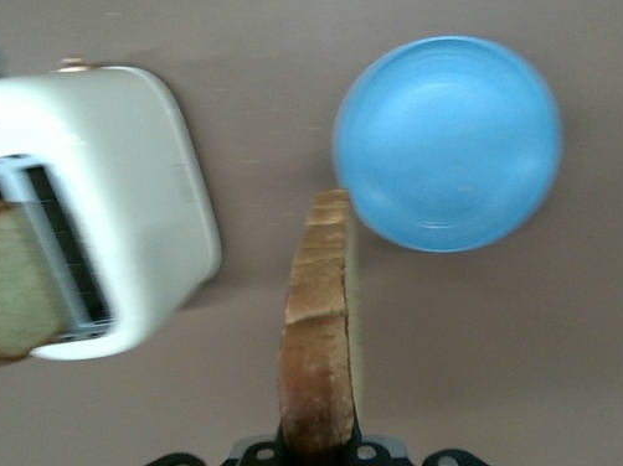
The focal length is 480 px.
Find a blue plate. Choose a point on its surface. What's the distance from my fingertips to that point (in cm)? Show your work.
Where the fingertips would meet: pixel (322, 414), depth ≈ 16.4 cm
Blue plate: pixel (446, 146), depth ≈ 45.4 cm
Ahead = object depth − fingertip depth = 45.4 − 16.4 = 29.0 cm
Right of the fingertips ≈ 9.8 cm
Down from the fingertips ≈ -14.4 cm
Total distance = √(ahead² + right² + down²) = √(29.0² + 9.8² + (-14.4)²) = 33.8 cm
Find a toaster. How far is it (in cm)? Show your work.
Location: (88, 144)
Edge pixels: (42, 75), (121, 351)
Span in the image = √((121 − 42)² + (351 − 75)²) = 287 px
Actual span ≈ 21.6 cm
Depth = focal length × actual span ÷ span in the image = 480 × 21.6 ÷ 287 = 36.1 cm
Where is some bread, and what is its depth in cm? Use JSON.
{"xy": [8, 309], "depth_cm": 33.8}
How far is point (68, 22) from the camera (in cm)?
45.5
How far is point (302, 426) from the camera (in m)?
0.116
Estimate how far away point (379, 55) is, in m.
0.439
